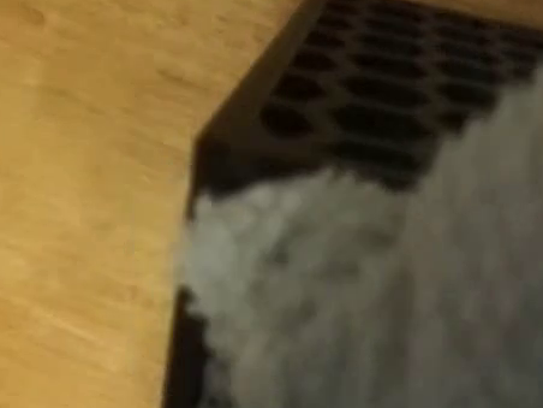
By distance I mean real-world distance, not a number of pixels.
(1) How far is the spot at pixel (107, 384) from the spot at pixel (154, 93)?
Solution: approx 9.1 centimeters
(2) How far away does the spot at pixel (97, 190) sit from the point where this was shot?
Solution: Close to 25.7 centimeters.
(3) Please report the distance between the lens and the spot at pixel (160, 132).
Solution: About 25.0 centimeters from the camera.
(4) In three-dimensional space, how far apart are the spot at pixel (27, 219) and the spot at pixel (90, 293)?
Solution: 2.8 centimeters
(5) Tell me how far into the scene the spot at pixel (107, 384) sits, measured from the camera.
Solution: I'd say 27.5 centimeters.
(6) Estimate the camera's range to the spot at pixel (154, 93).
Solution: It's about 24.6 centimeters away.
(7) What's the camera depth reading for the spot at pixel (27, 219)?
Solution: Estimated at 26.3 centimeters.
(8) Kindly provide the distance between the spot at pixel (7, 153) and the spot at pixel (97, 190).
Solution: Estimated: 2.6 centimeters.
